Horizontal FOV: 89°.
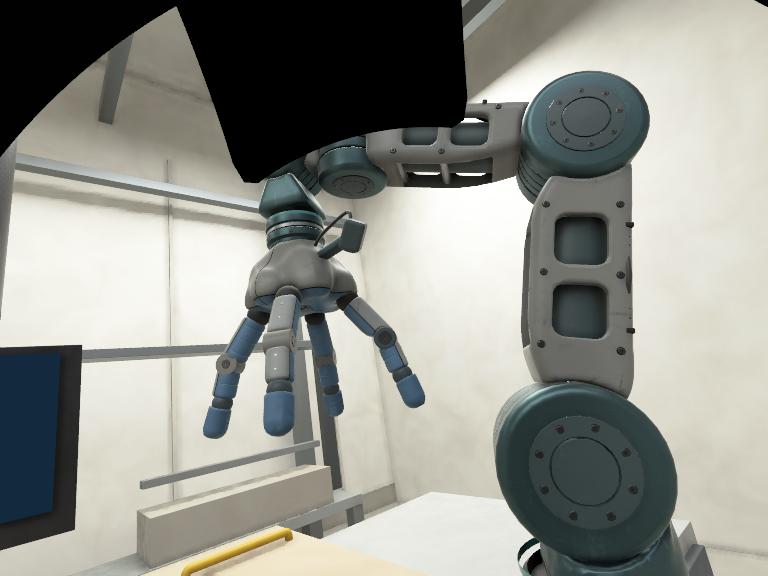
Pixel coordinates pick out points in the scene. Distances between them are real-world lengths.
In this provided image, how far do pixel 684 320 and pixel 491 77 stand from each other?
8.419ft

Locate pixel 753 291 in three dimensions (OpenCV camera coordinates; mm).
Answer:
(2052, 19, 2178)

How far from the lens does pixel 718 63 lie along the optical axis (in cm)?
234.4

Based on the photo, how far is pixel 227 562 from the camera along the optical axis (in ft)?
3.704

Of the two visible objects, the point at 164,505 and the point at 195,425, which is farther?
the point at 195,425

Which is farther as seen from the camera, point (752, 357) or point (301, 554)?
point (752, 357)

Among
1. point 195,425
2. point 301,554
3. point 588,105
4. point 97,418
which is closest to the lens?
point 588,105

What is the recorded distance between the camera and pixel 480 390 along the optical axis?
11.455ft

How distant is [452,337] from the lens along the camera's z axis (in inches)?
148.03

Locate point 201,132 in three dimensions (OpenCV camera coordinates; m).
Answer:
(-1.872, -1.595, 4.022)

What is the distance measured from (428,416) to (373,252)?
198.1 cm

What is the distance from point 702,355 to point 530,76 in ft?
8.064

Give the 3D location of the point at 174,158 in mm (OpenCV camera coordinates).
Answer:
(-2007, -1241, 3758)

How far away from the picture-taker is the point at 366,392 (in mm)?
4393

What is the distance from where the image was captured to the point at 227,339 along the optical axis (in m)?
3.580

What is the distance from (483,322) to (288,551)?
2.676 m

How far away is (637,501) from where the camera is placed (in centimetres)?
24.5

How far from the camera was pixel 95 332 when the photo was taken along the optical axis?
2964mm

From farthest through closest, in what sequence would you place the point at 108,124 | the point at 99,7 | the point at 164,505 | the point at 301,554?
the point at 108,124
the point at 164,505
the point at 301,554
the point at 99,7

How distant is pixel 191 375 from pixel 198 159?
212.2cm

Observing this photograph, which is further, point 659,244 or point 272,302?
point 659,244

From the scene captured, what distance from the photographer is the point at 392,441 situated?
4.318 m

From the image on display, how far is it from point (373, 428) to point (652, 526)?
4314 mm
